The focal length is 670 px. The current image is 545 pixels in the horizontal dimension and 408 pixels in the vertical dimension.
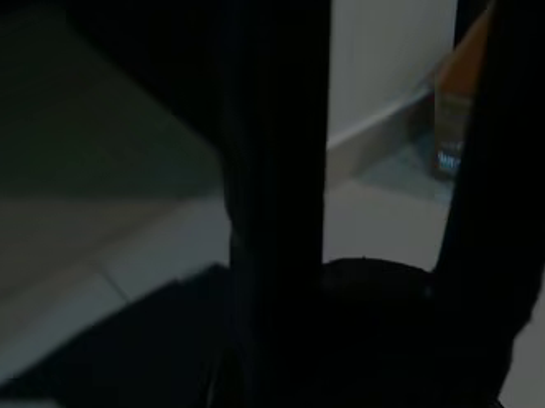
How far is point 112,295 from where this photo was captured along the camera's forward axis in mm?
1011

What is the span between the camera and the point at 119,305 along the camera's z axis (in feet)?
3.262

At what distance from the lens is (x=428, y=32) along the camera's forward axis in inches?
44.34

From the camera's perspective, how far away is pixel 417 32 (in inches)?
43.59

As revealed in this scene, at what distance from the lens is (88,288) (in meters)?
1.028

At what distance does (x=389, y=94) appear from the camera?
114.9cm

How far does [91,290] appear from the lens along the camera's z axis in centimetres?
102.4

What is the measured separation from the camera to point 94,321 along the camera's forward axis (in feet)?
3.188
